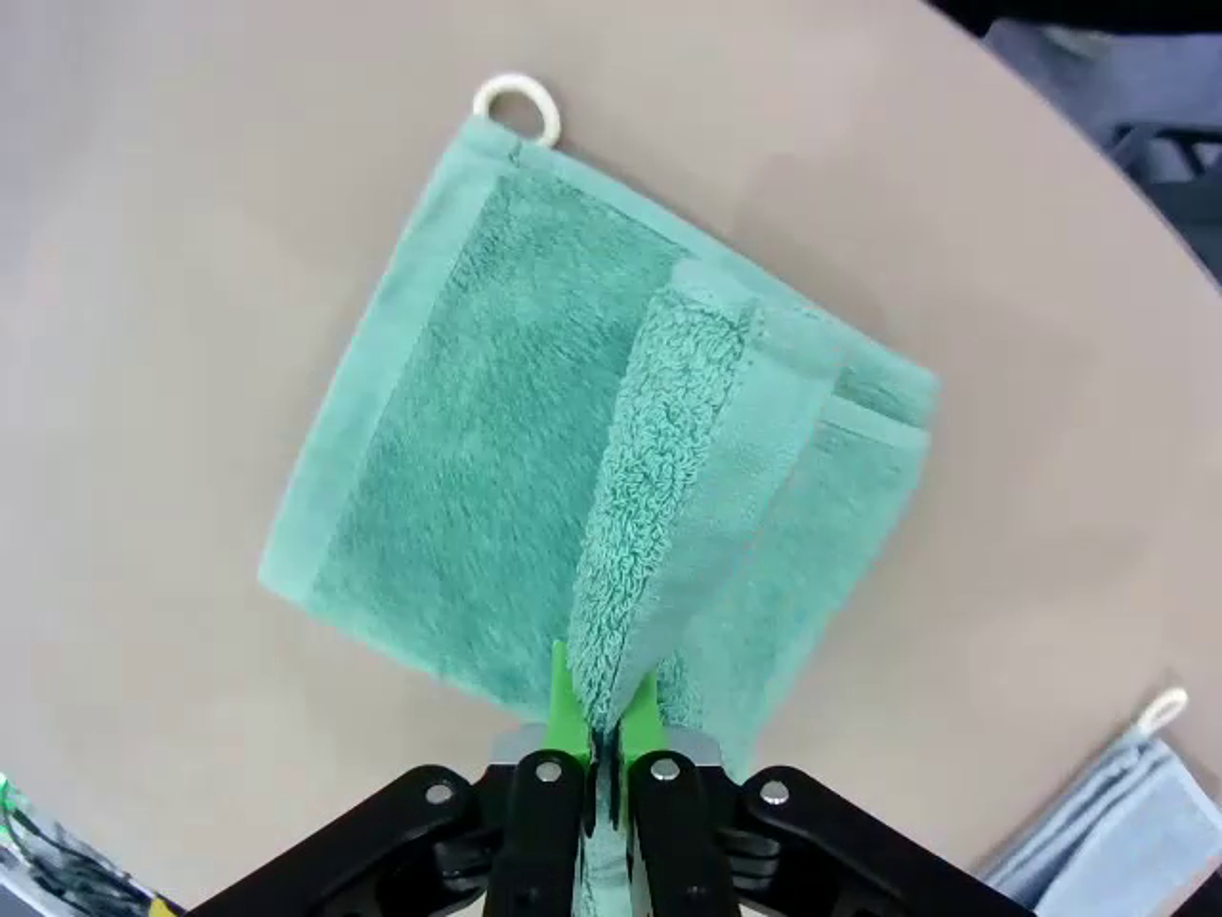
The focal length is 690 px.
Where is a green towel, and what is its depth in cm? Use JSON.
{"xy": [573, 461], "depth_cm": 20.8}
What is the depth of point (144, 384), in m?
0.226
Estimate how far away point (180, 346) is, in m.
0.221
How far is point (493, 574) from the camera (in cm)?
21.9
